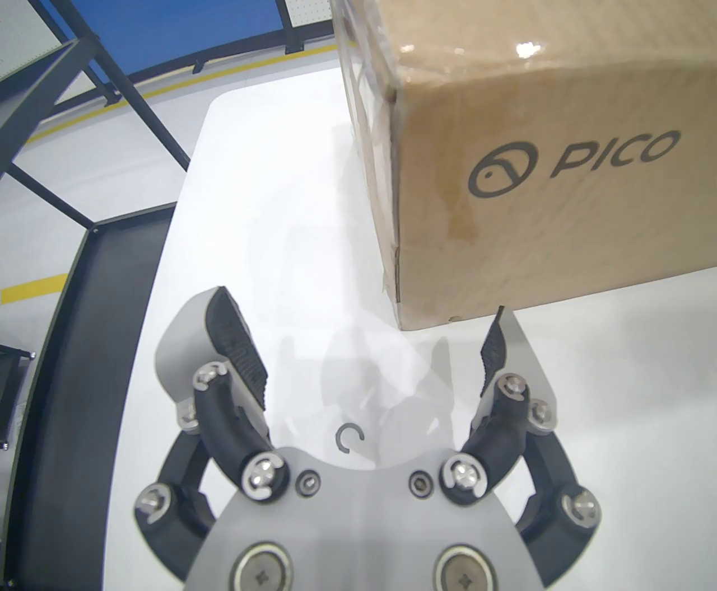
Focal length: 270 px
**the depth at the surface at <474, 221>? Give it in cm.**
About 9.7 cm.

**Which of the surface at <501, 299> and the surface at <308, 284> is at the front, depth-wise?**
The surface at <501, 299> is closer to the camera.

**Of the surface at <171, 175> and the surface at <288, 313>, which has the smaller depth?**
The surface at <288, 313> is closer.

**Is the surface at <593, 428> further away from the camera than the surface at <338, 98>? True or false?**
False

